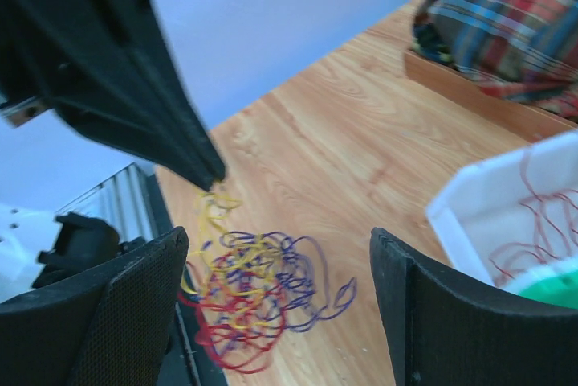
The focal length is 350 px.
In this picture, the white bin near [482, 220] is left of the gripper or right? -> right
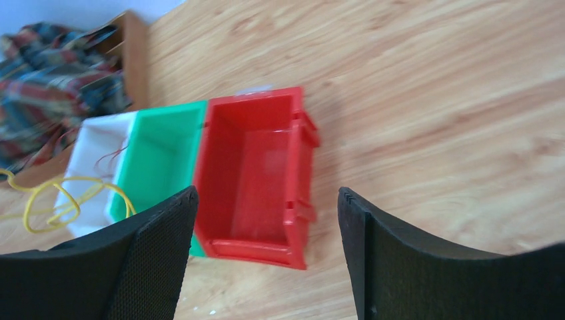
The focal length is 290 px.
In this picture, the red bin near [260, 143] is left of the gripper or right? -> left
